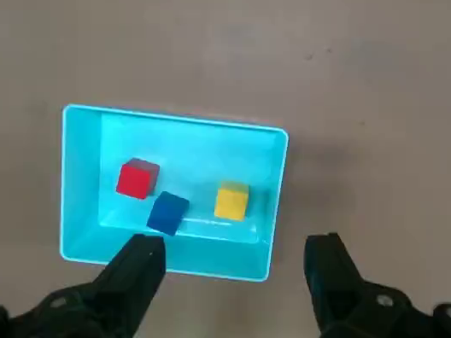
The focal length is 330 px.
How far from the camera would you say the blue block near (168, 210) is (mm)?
I'd say 538 mm.

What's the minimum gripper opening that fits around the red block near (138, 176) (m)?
Best guess: 0.056 m.

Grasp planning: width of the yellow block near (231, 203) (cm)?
I'd estimate 4.9 cm.

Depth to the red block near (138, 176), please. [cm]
Approximately 52.8 cm.

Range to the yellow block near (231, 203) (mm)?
Maybe 529 mm.

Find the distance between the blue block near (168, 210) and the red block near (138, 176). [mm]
Close to 73 mm.

